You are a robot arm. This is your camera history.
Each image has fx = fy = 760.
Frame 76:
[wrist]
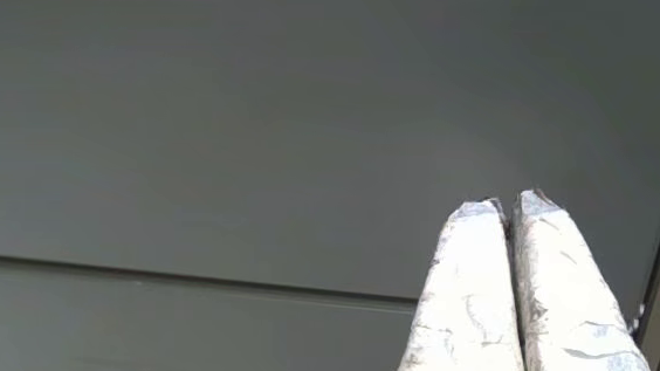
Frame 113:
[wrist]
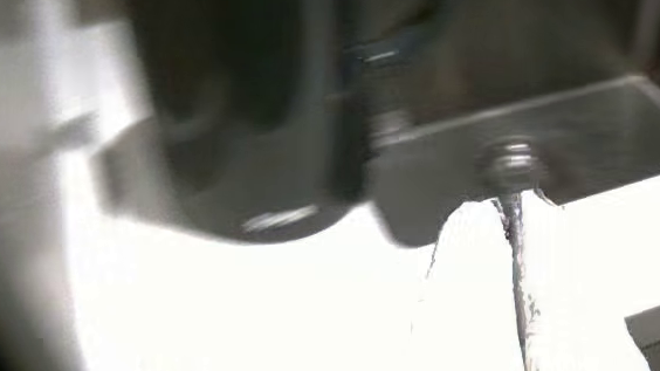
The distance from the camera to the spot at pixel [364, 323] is 0.45 metres.
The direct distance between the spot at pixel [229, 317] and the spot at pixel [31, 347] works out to 0.18 metres.
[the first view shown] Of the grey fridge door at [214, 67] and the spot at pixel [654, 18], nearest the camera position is the spot at pixel [654, 18].
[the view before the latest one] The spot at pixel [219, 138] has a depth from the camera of 0.38 metres.
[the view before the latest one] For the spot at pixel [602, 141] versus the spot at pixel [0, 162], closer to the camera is the spot at pixel [602, 141].
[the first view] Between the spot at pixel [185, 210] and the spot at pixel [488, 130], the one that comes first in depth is the spot at pixel [488, 130].
